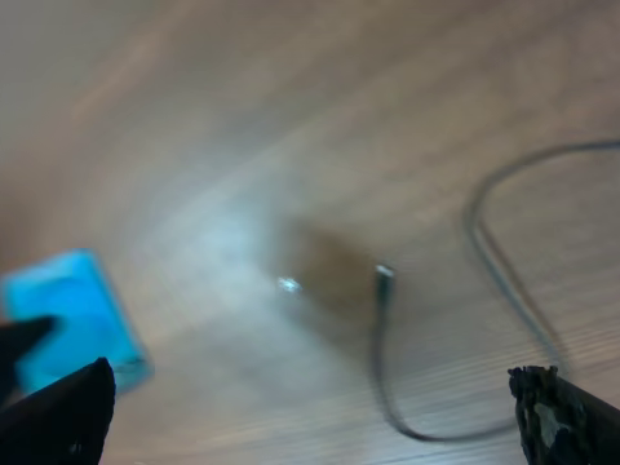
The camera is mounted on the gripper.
the surface at (x=547, y=224) distance from the surface at (x=320, y=88) (m): 0.251
3D distance between the surface at (x=38, y=171) and the surface at (x=249, y=34) (m): 0.445
the surface at (x=547, y=224)/the surface at (x=320, y=88) closer to camera: surface at (x=547, y=224)
camera-to-surface at (x=419, y=180) distance (m): 0.390
the surface at (x=249, y=34) distance from viewpoint (m): 0.476
depth to the surface at (x=38, y=171) (m): 0.682
measured depth of the surface at (x=412, y=300) (m): 0.396
